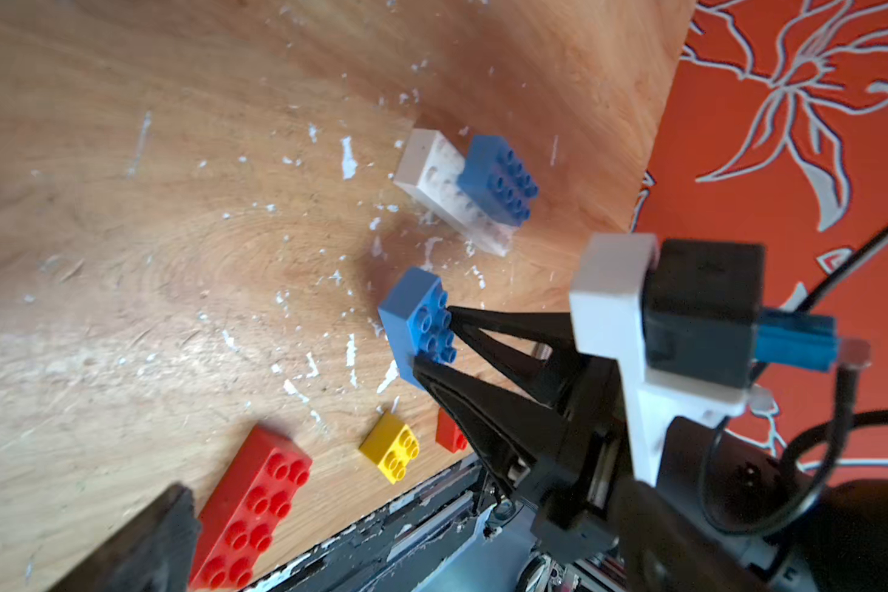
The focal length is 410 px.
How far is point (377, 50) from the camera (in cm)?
20.1
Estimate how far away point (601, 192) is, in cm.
50.9
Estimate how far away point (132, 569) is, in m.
0.07
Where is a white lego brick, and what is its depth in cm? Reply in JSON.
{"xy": [431, 165], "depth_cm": 22.4}
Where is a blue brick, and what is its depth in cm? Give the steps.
Pixel: (415, 317)
Edges: (387, 337), (450, 316)
Size in pixels = sqrt((450 - 387)^2 + (337 - 316)^2) = 66 px
Real size ≈ 3.7 cm
Depth = focal length * real size / size in pixels = 410 * 3.7 / 66 = 23.0 cm
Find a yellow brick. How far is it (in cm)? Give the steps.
Pixel: (391, 443)
Edges: (373, 428), (408, 462)
Size in pixels = sqrt((408 - 373)^2 + (462 - 428)^2) = 49 px
Real size ≈ 3.4 cm
Depth = focal length * real size / size in pixels = 410 * 3.4 / 49 = 28.4 cm
